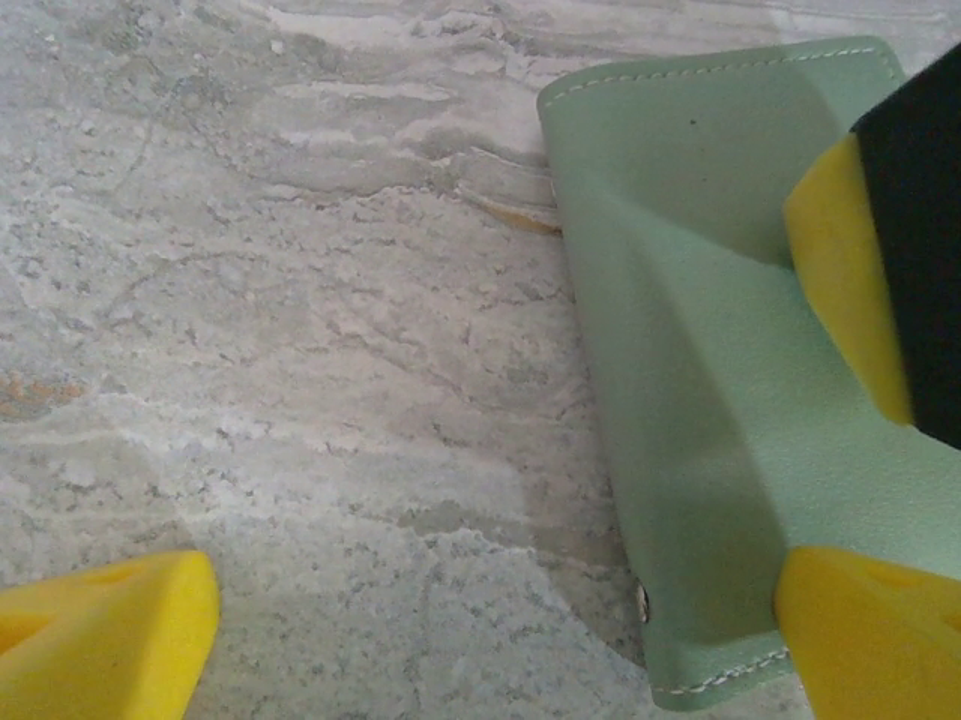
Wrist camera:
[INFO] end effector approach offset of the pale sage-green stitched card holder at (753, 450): 0.4 inches.
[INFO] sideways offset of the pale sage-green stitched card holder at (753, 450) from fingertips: 1.6 inches to the right.
